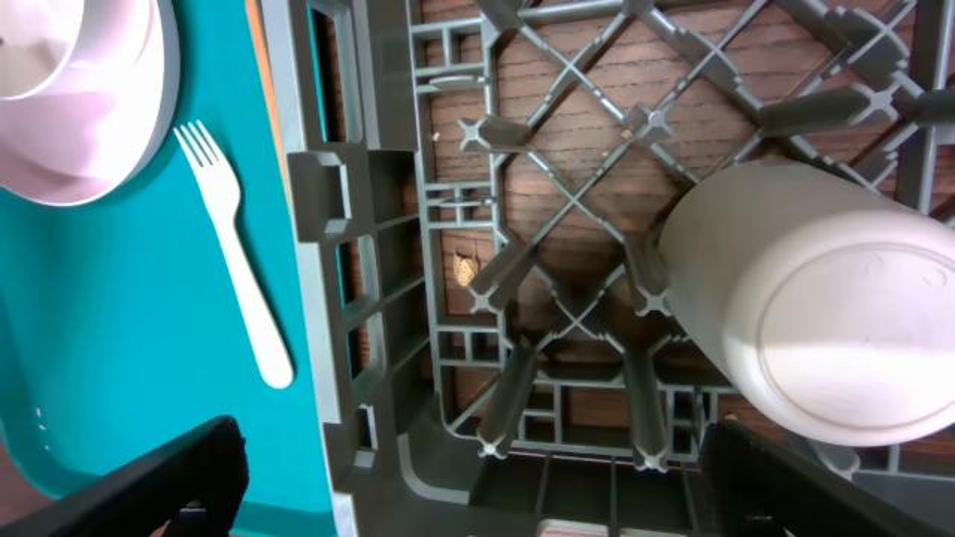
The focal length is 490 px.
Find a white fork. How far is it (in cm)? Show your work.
Location: (214, 172)
Opposite edges: (194, 124), (287, 385)
Size in pixels = √((287 − 194)² + (385 − 124)²) = 277 px
Physical size ≈ 16.0 cm
Depth = focal length × physical size / size in pixels = 490 × 16.0 / 277 = 28.3 cm
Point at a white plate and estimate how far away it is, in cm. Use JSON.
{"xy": [81, 139], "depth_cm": 29.4}
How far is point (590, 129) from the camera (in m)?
0.22
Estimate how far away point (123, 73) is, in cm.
26.8
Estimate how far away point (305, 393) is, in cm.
29.8
